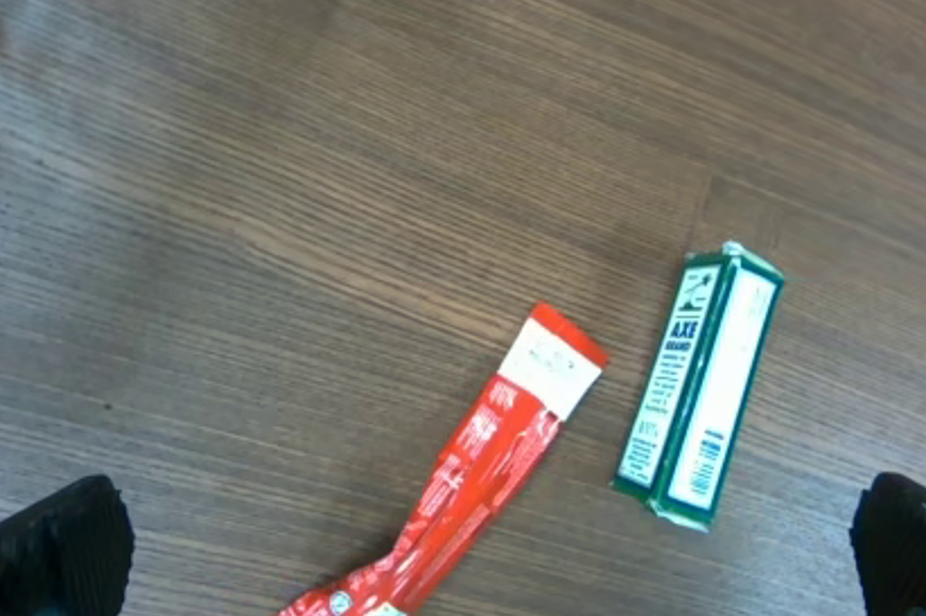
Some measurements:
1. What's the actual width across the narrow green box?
Approx. 3.5 cm.
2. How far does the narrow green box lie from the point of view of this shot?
Approx. 26.0 cm.
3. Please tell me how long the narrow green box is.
Approx. 9.8 cm.
